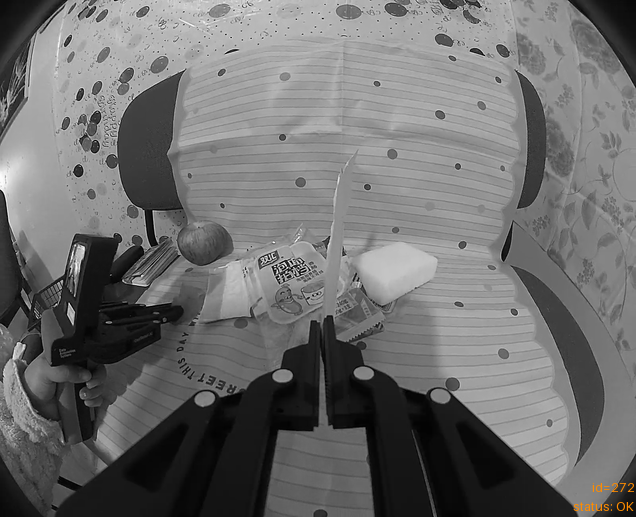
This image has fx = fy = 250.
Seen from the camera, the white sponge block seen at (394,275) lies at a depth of 261 millimetres.
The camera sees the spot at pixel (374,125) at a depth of 285 millimetres.
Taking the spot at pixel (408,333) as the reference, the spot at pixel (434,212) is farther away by 96 millimetres.
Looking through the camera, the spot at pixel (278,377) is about 76 millimetres away.
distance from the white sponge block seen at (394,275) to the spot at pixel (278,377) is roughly 211 millimetres
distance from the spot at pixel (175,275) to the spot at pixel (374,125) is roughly 378 millimetres
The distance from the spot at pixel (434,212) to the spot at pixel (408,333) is 197 millimetres.
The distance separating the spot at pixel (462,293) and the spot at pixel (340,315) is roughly 182 millimetres.
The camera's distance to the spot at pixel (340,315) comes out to 215 millimetres.
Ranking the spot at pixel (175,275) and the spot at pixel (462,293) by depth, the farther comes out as the spot at pixel (175,275).
